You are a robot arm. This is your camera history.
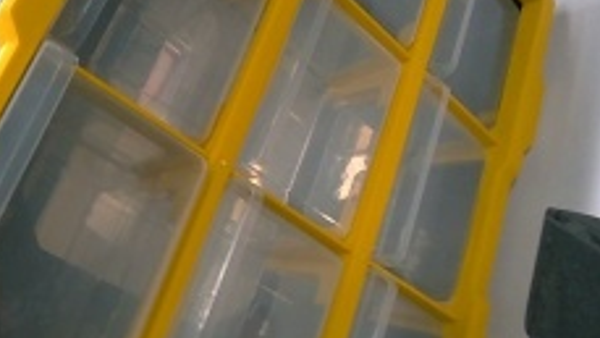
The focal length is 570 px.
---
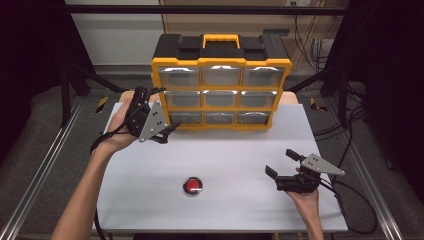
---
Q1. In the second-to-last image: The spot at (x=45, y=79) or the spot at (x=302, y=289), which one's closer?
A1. The spot at (x=45, y=79)

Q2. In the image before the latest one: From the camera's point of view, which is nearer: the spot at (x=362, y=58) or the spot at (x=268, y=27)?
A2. The spot at (x=268, y=27)

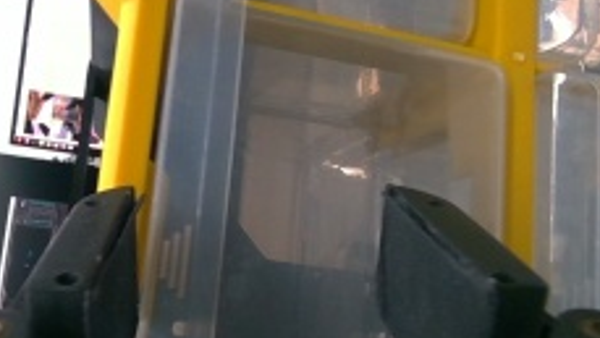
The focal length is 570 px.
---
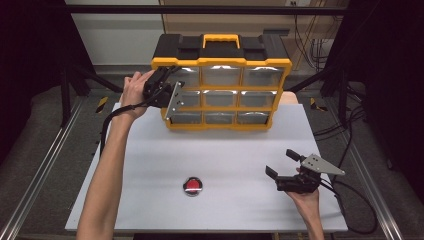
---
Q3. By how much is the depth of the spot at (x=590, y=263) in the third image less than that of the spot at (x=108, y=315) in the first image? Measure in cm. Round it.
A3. 6 cm

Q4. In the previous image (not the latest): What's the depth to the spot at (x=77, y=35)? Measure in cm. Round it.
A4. Approx. 159 cm

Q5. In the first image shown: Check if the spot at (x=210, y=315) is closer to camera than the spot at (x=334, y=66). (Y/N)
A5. Y

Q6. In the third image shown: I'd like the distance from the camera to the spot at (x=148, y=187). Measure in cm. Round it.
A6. Approx. 10 cm

